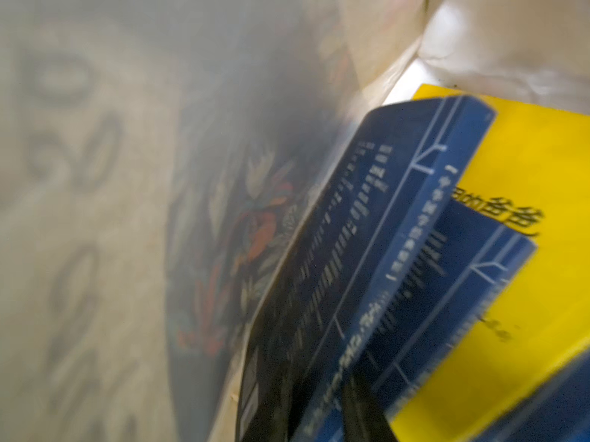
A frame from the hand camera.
If the blue book at pixel x=404, y=253 tows the yellow book at pixel x=580, y=234 behind it, which way is the pair heading in the image, left or right?
A. left
B. right
A
In the camera's view, should the gripper head right or left to get from the blue book at pixel x=404, y=253 to the yellow book at pixel x=580, y=234?
A. right
B. left
A
